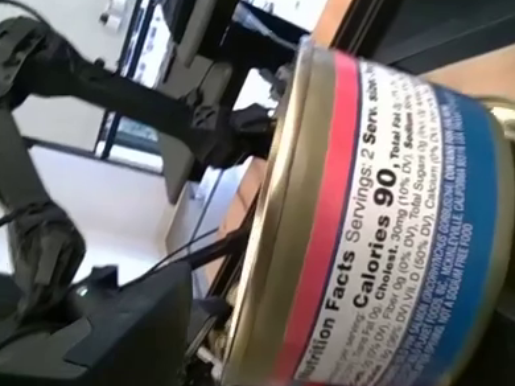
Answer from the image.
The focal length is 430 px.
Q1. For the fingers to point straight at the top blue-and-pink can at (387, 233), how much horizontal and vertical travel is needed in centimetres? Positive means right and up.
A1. (1.0, 2.6)

